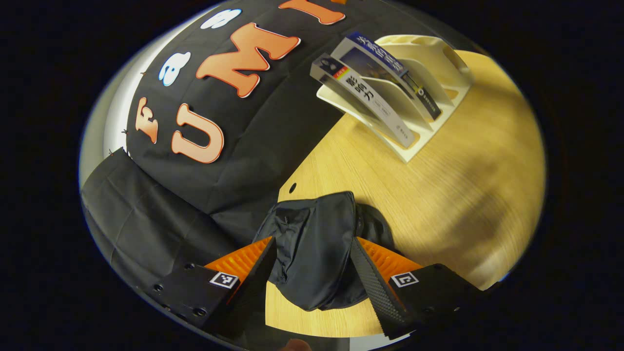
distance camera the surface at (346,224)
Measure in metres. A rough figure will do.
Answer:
approximately 0.23 m
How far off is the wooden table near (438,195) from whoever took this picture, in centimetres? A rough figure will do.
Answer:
approximately 18 cm
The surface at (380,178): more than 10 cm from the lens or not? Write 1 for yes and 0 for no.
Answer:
1
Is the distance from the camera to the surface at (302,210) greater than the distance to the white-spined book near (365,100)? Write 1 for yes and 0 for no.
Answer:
1
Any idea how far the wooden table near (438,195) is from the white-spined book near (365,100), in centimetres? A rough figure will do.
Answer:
approximately 21 cm
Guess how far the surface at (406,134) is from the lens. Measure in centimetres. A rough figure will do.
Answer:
approximately 26 cm
